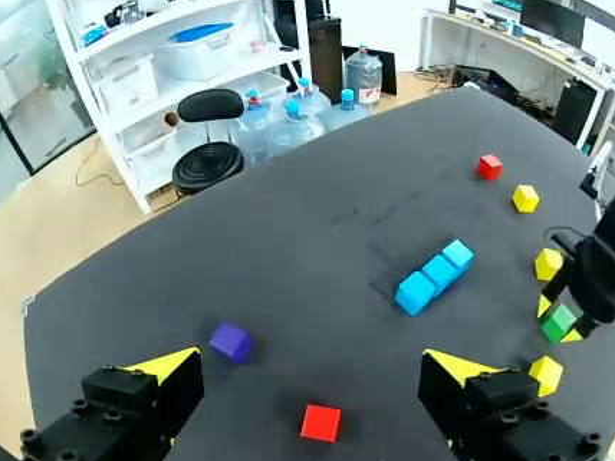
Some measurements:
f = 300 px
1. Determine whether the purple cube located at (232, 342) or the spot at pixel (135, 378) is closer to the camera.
spot at pixel (135, 378)
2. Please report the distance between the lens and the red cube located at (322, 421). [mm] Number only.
220
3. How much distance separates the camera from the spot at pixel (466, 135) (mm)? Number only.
531
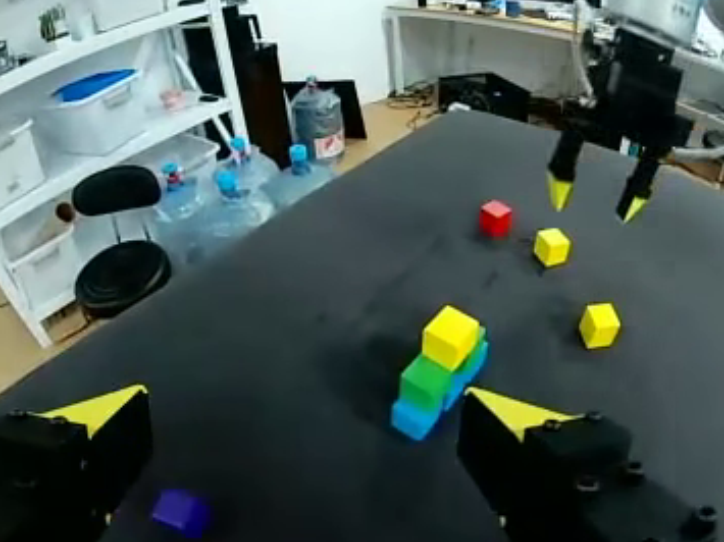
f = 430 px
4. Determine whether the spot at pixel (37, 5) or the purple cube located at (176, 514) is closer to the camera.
purple cube located at (176, 514)
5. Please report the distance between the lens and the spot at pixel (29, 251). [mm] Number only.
1203
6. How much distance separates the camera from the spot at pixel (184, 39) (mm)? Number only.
1669
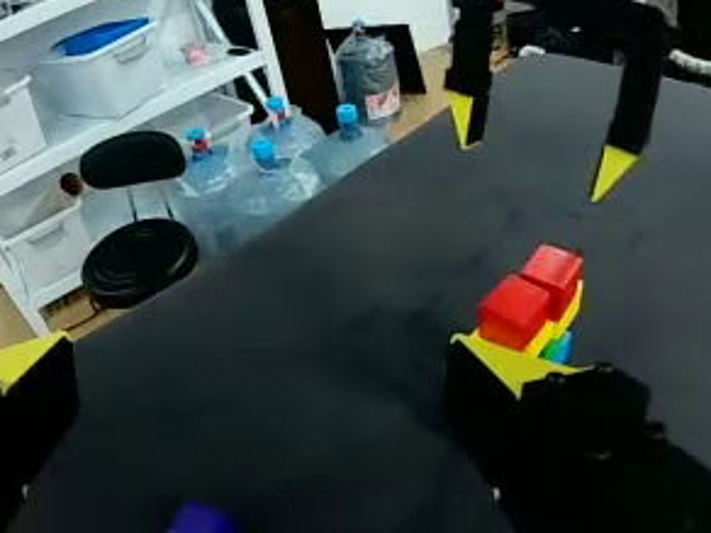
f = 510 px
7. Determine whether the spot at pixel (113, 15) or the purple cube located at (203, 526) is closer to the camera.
purple cube located at (203, 526)
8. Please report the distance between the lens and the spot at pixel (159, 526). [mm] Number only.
315
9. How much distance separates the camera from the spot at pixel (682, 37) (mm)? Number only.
1820
